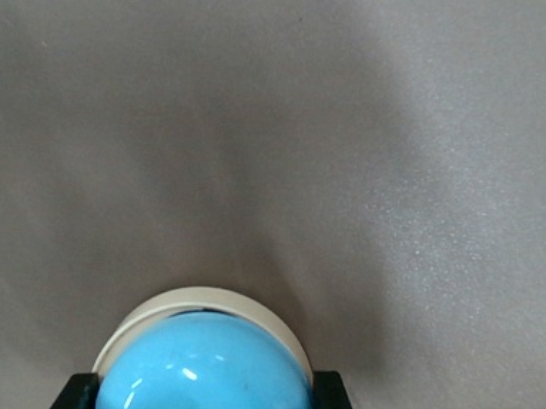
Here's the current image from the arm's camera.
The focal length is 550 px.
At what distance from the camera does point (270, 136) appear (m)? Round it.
0.15 m
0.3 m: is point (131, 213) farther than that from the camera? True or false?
False
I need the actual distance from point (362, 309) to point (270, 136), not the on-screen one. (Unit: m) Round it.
0.06 m
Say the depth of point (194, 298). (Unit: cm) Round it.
15 cm
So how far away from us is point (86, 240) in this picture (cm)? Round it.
16 cm
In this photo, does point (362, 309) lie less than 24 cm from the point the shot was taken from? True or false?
True
